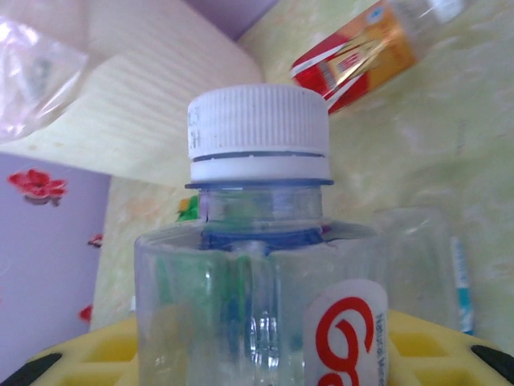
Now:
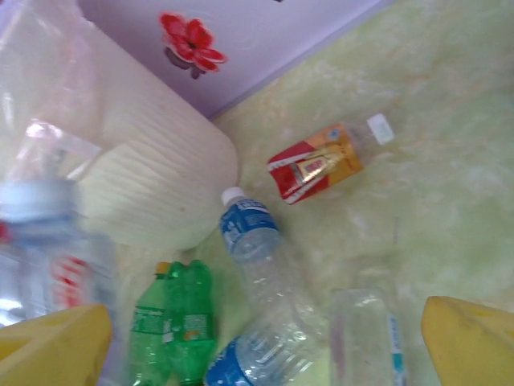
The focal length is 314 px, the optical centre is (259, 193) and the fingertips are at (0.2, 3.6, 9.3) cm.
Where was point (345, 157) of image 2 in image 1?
[391, 43]
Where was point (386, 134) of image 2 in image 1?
[451, 4]
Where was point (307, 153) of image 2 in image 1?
[340, 46]
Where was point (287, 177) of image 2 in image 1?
[316, 82]
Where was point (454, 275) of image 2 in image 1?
out of view
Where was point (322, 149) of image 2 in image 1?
[359, 37]
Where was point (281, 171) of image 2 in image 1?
[307, 75]
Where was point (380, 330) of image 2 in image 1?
[439, 262]
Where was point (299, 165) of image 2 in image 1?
[331, 63]
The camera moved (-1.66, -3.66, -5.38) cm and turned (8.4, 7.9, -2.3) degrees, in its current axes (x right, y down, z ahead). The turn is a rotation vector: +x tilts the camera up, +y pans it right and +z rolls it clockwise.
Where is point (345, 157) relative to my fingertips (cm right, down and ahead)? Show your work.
Match in image 1: (391, 43)
Lens distortion: small
Without the rotation = (391, 43) rotated by (-8.4, -7.9, 2.3) degrees = (341, 106)
Parallax in y = 106 - 157 = -51 px
Pixels from centre = 106 - 193 = -87 px
Depth = (focal length * move down - pixels from centre * move ahead) / parallax = (314 * (-3.66) - (-87) * (-5.38)) / (-51) = (-1149.24 - 468.06) / (-51) = -1617.3 / (-51) = 31.7 cm
Right of the camera = (x - centre x) * depth / focal length = (345 - 259) * 31.7 / 314 = 8.7 cm
Down from the camera = (y - centre y) * depth / focal length = (157 - 193) * 31.7 / 314 = -3.6 cm
Offset = (right, down, depth) - fingertips = (8.7, -3.6, 31.7) - (0.2, 3.6, 9.3) = (8.5, -7.2, 22.4) cm
Between the fingers? no
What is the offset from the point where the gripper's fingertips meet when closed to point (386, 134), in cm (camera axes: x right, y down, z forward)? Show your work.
Match in image 1: (451, 4)
Lens distortion: small
Without the rotation = (451, 4) rotated by (-8.4, -7.9, 2.3) degrees = (391, 78)
Parallax in y = 78 - 134 = -56 px
Pixels from centre = 78 - 193 = -115 px
Depth = (focal length * move down - pixels from centre * move ahead) / parallax = (314 * (-3.66) - (-115) * (-5.38)) / (-56) = (-1149.24 - 618.7) / (-56) = -1767.94 / (-56) = 31.6 cm
Right of the camera = (x - centre x) * depth / focal length = (386 - 259) * 31.6 / 314 = 12.8 cm
Down from the camera = (y - centre y) * depth / focal length = (134 - 193) * 31.6 / 314 = -5.9 cm
Offset = (right, down, depth) - fingertips = (12.8, -5.9, 31.6) - (0.2, 3.6, 9.3) = (12.6, -9.5, 22.3) cm
Between the fingers? no
